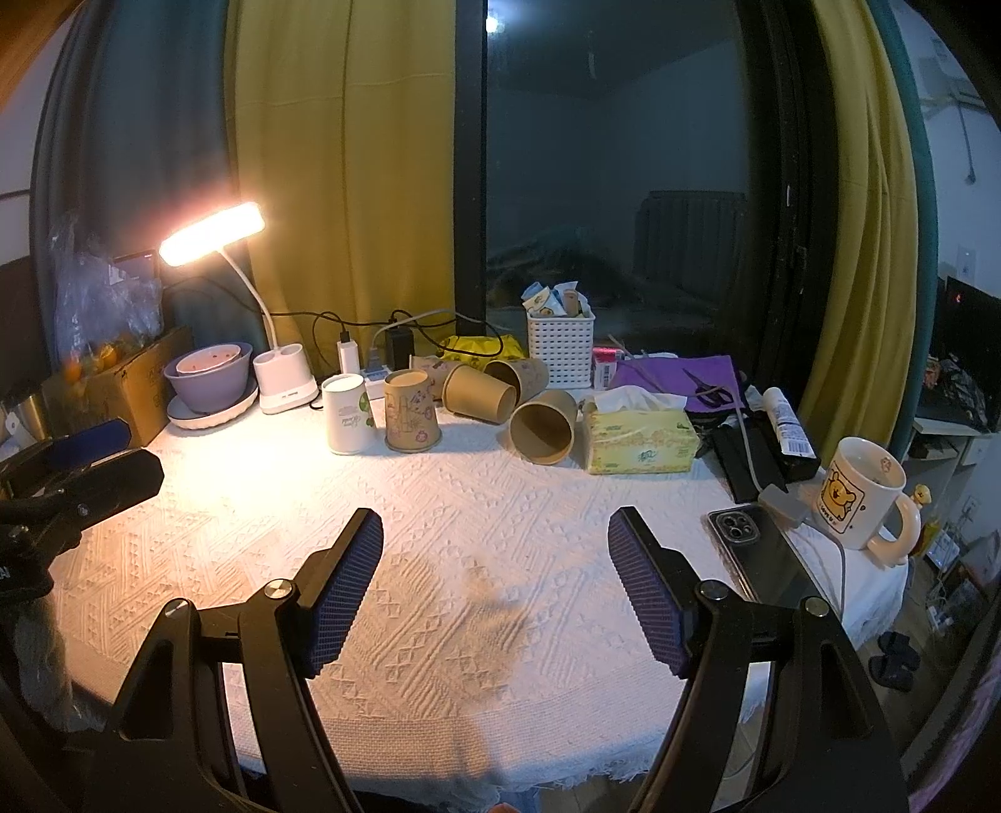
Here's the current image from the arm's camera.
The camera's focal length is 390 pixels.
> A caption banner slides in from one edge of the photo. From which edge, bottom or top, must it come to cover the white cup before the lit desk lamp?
bottom
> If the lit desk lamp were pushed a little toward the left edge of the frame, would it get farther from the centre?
yes
